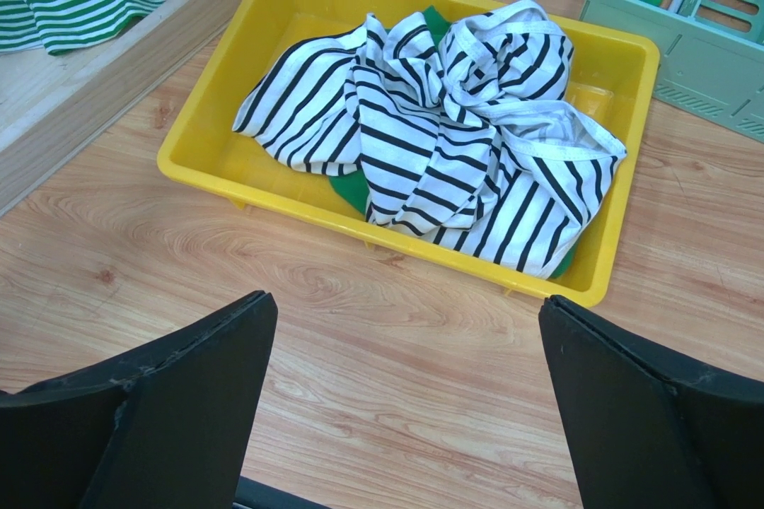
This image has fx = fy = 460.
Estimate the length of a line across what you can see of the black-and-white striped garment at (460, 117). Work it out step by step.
Real size ≈ 26.1 cm
Edges: (338, 35), (598, 210)
Size in the image = √((598 - 338)² + (210 - 35)²) = 313 px
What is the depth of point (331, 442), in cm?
36.4
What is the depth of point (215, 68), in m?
0.399
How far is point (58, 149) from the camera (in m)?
0.434
